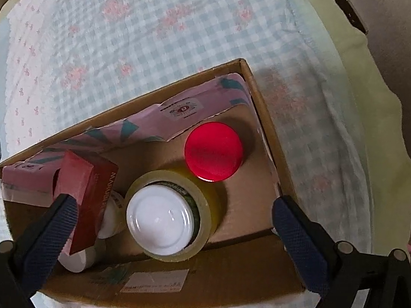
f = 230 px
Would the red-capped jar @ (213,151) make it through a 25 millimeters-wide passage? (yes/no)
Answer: No.
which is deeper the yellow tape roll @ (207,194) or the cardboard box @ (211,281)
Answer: That's the yellow tape roll.
